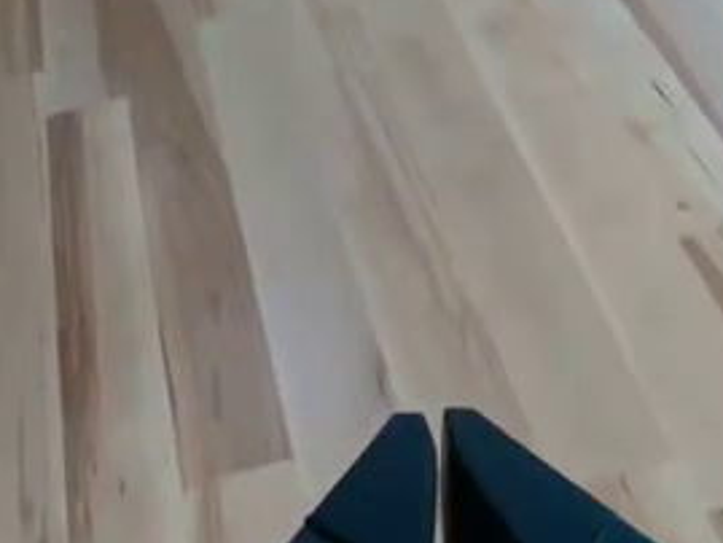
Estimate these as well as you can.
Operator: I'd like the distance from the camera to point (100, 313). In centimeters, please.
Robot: 37.8 centimeters.
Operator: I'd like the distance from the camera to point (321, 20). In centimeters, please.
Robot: 48.5 centimeters.
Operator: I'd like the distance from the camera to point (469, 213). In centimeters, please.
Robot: 39.2 centimeters.
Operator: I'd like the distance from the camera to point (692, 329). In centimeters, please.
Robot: 34.5 centimeters.
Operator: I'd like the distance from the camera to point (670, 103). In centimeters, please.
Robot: 42.1 centimeters.
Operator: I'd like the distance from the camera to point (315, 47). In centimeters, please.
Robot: 47.2 centimeters.
